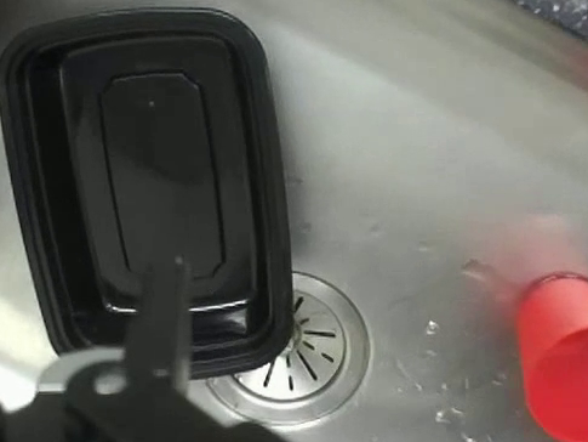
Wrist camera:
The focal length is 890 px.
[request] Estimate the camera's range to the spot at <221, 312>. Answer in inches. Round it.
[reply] 23
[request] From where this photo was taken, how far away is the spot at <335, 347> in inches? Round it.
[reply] 24
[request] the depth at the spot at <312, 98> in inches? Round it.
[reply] 21
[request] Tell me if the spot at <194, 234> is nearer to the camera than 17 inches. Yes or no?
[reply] no
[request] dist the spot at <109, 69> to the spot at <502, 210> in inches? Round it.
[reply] 10
